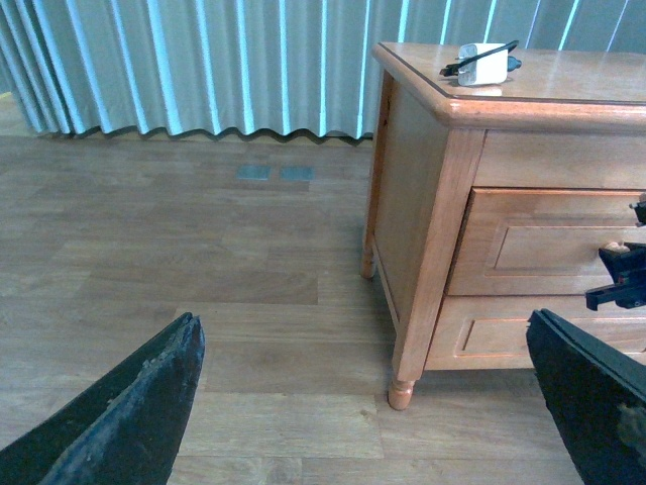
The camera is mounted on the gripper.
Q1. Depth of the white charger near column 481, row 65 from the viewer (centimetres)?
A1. 39.0 centimetres

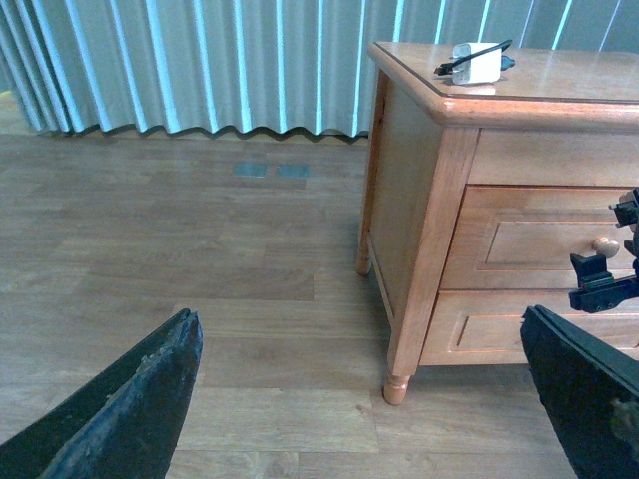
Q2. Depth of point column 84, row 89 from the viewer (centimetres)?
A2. 167.8 centimetres

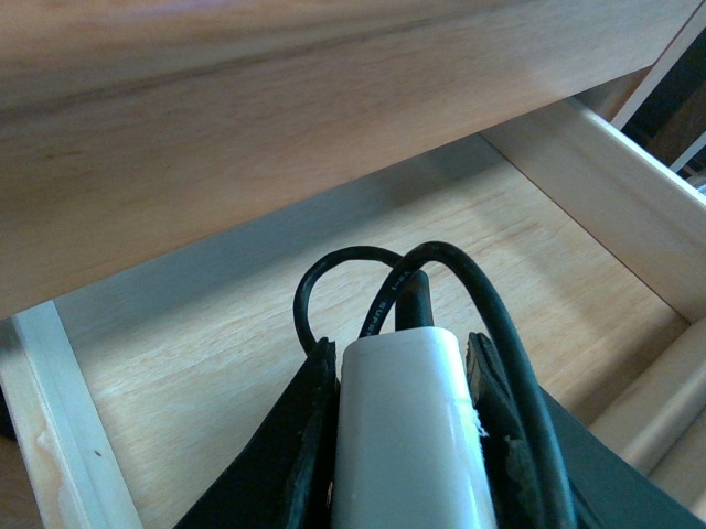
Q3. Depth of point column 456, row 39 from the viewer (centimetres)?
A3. 14.1 centimetres

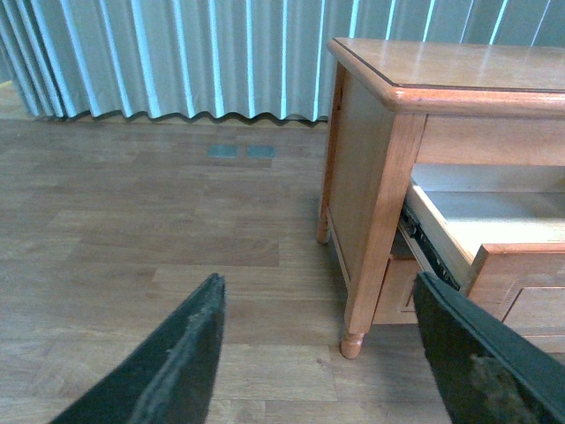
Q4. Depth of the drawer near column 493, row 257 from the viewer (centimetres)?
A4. 29.4 centimetres

